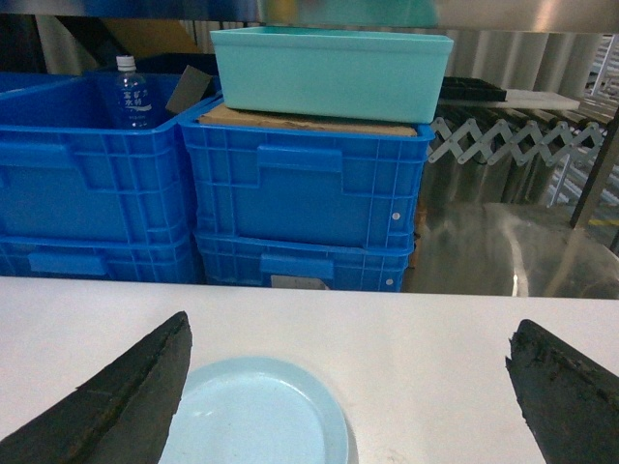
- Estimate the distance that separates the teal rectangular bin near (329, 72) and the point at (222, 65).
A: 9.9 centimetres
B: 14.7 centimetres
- B
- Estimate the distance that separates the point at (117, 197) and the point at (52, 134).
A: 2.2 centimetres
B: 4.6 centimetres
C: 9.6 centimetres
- C
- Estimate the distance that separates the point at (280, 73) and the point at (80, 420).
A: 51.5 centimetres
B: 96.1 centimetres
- A
